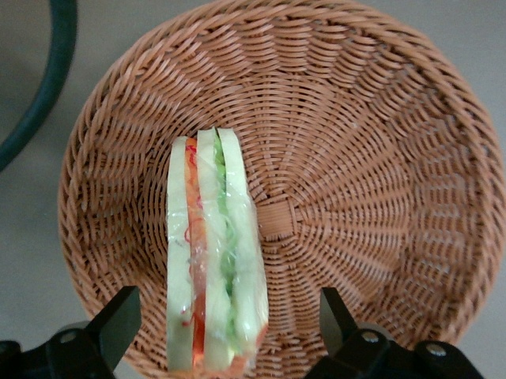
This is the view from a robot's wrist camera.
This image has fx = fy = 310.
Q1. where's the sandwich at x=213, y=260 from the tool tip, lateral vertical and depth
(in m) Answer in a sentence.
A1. For the tool tip to get to the sandwich at x=213, y=260, move it 0.010 meters left, 0.017 meters up and 0.000 meters back.

